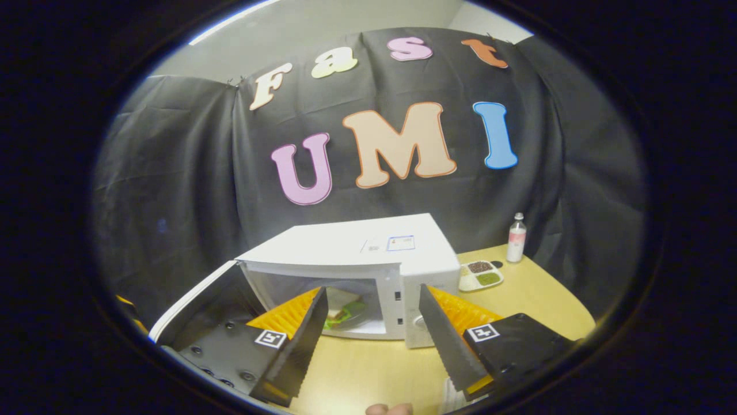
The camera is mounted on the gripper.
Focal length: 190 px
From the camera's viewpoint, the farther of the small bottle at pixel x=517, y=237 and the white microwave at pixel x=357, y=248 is the small bottle.
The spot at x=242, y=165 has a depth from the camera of 0.791 m.
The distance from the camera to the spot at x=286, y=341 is 0.062 m.
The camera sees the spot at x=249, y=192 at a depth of 0.821 m.
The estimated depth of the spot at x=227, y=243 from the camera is 0.761 m.
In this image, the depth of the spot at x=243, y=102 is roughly 0.711 m.
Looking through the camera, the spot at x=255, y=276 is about 0.355 m away.
